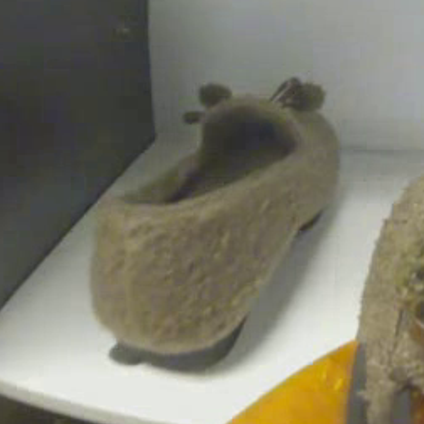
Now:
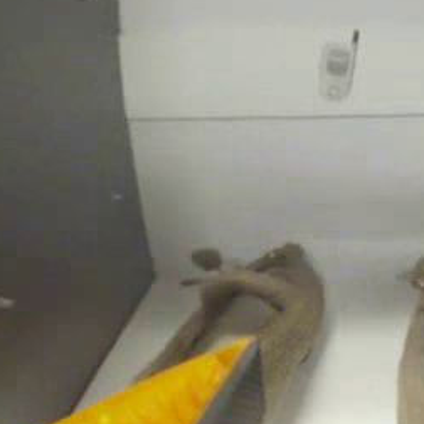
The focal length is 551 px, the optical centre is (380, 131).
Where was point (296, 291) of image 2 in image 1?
[309, 132]
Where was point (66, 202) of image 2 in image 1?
[69, 19]
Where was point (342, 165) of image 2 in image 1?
[370, 21]
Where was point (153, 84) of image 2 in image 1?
out of view
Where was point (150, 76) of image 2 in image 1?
out of view
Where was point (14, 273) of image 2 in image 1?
out of view
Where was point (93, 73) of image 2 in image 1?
out of view
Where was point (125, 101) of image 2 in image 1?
out of view
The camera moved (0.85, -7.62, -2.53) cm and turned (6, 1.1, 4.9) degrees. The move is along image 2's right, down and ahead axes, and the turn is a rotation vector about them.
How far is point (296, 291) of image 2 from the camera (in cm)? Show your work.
Same point in image 1: (309, 132)
Lens distortion: too large to triangulate
Estimated depth: about 31.9 cm
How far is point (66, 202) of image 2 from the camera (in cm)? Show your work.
Same point in image 1: (69, 19)
Lens distortion: too large to triangulate
Estimated depth: about 28.9 cm
